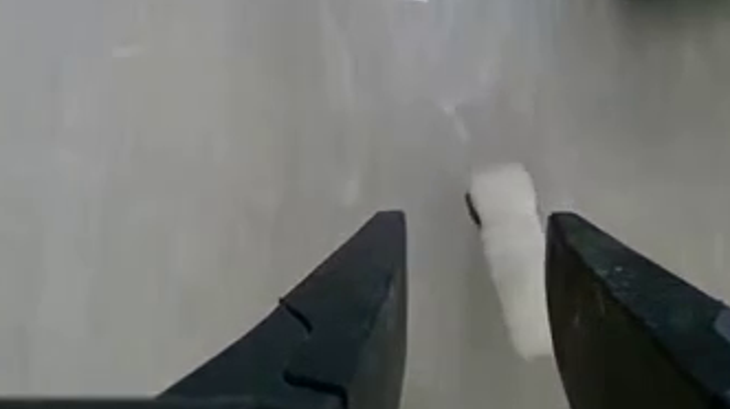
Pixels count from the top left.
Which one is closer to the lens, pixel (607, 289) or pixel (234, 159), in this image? Pixel (607, 289).
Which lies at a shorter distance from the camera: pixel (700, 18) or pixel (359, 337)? Pixel (359, 337).
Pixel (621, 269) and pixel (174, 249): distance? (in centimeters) 10.5 centimeters.
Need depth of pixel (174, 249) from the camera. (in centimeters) 16.1 centimeters.
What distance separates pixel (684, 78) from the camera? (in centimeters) 13.4 centimeters.
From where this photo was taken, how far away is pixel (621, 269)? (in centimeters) 8.5 centimeters.
